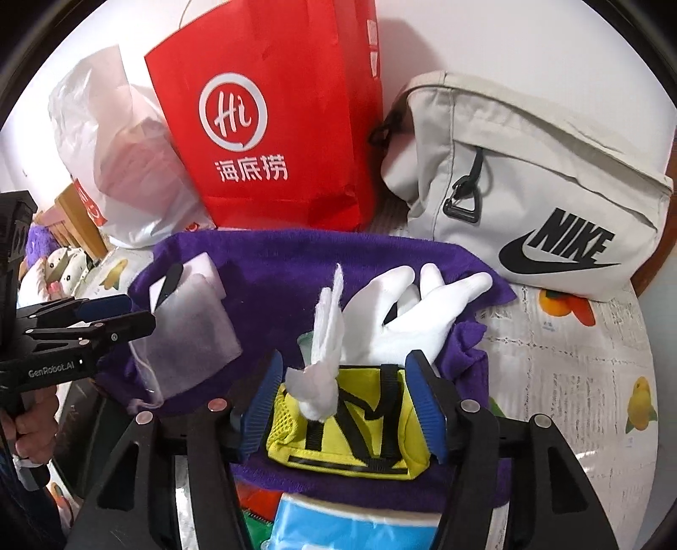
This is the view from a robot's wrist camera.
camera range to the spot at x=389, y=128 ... 240 mm
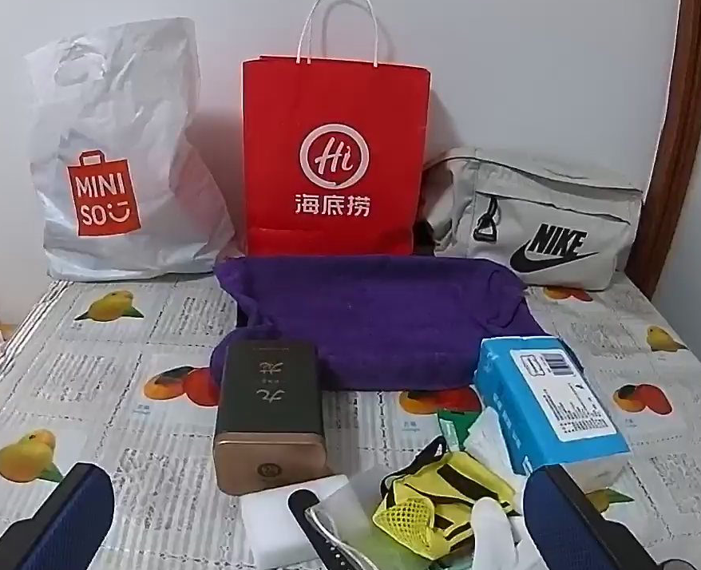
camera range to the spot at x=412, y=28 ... 645 mm
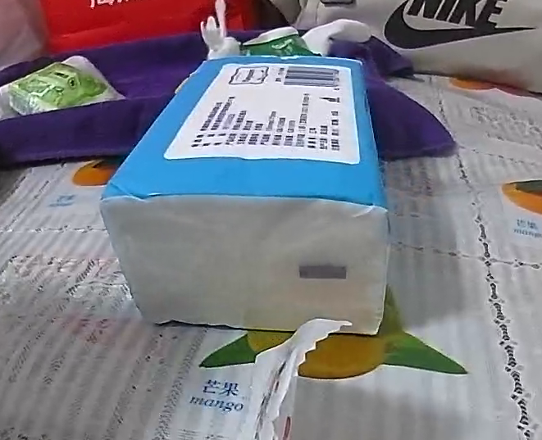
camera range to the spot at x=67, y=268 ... 217 mm
